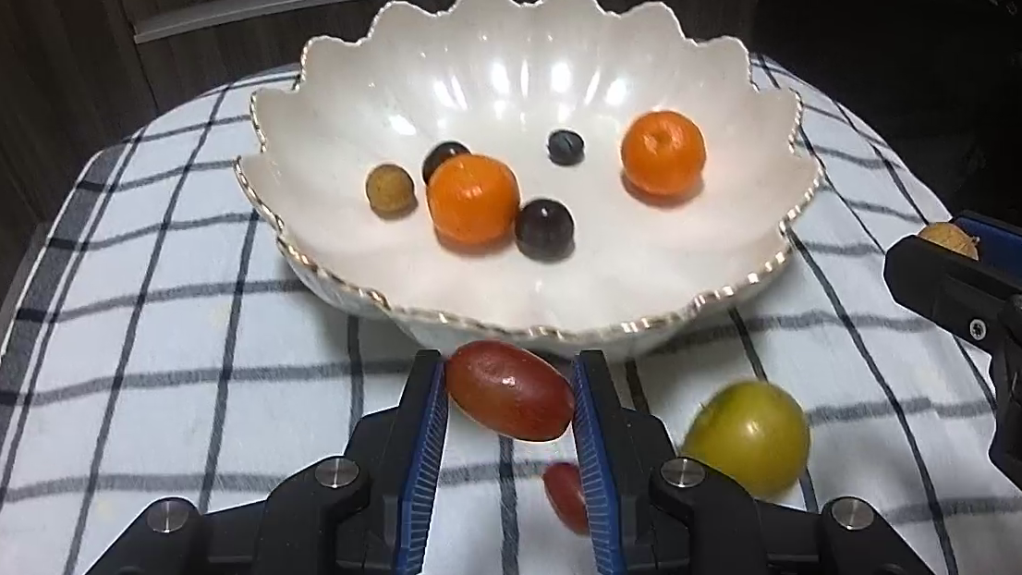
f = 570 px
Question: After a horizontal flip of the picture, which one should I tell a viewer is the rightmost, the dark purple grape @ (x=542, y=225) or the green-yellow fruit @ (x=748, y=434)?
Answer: the dark purple grape

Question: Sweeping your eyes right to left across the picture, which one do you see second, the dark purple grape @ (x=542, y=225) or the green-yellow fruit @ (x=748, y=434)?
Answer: the dark purple grape

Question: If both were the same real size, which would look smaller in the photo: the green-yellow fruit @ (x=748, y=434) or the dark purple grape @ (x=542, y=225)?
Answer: the dark purple grape

